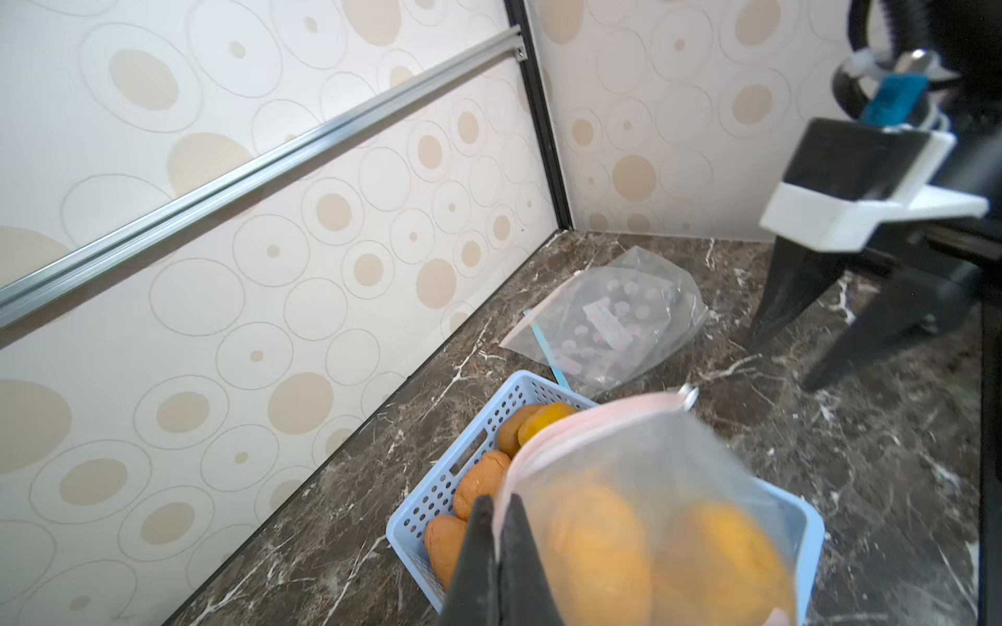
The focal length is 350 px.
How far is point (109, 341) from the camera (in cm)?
44.0
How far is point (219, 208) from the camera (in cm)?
46.9
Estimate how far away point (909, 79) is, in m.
0.134
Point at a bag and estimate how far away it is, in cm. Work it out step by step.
Location: (628, 311)
Edge pixels: (542, 363), (690, 275)
Span in the image = √((690 - 542)² + (363 - 275)²) = 172 px
Physical span ≈ 28.3 cm
Depth = focal length × physical span / span in the image = 350 × 28.3 / 172 = 57.6 cm
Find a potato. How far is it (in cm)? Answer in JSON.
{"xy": [481, 481], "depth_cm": 42.4}
